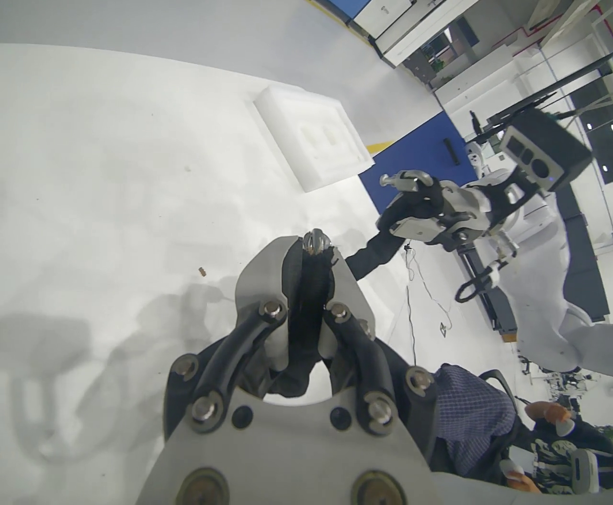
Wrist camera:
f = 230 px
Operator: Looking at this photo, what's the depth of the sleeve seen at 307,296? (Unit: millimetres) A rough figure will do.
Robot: 113 mm
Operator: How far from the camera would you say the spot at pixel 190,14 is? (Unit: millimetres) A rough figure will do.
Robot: 1354 mm
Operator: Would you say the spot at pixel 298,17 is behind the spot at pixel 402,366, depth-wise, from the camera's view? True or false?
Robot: true
